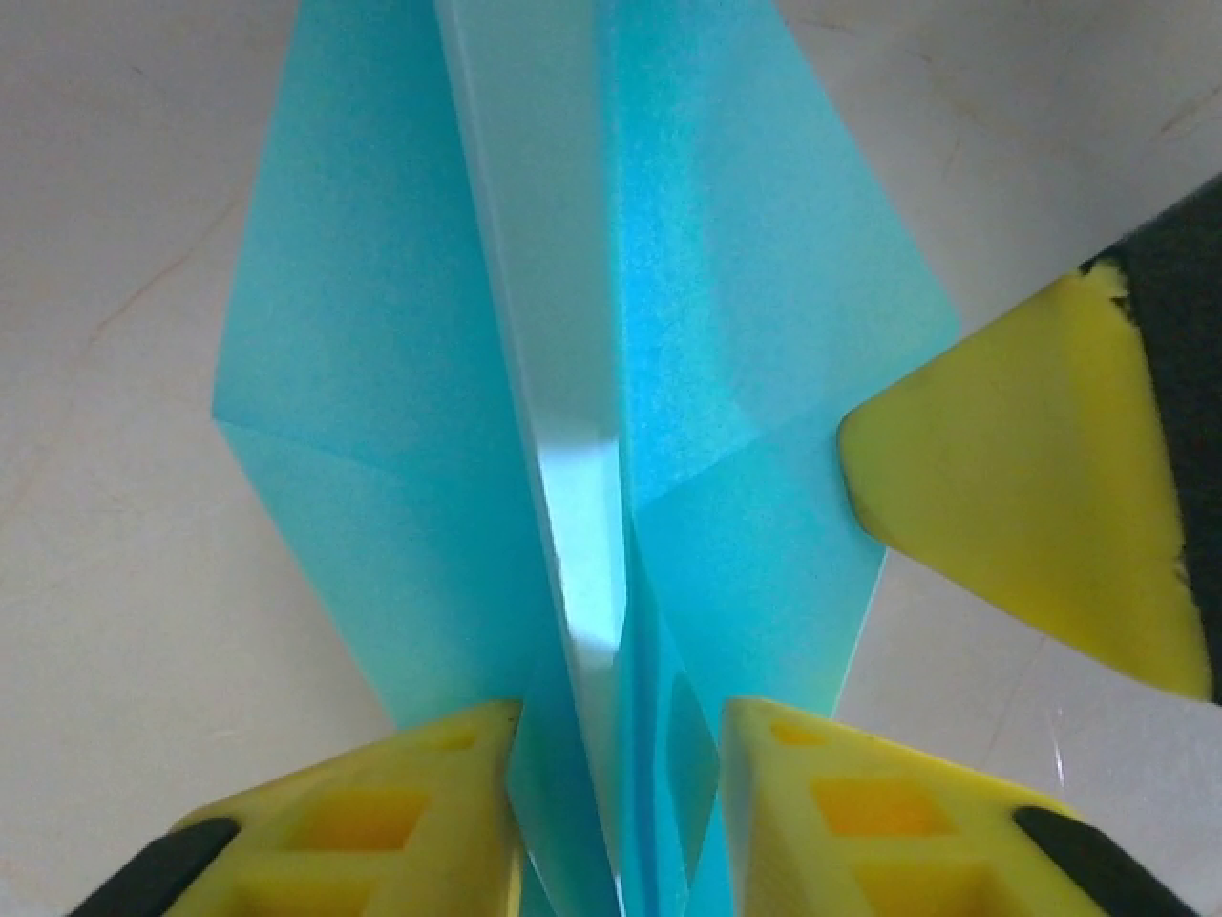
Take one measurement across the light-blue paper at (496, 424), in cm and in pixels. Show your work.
Physical size ≈ 9.5 cm
Endpoints: (220, 365), (844, 500)
Apparent size = √((844 − 220)² + (500 − 365)²) = 638 px
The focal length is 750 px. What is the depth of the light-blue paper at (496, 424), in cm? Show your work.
Depth = focal length × physical size / apparent size = 750 × 9.5 / 638 = 11.2 cm
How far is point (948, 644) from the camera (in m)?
0.128
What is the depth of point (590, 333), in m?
0.111
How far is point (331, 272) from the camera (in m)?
0.104
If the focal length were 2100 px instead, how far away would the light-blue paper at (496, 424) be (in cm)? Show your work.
Depth = focal length × physical size / apparent size = 2100 × 9.5 / 638 = 31.3 cm
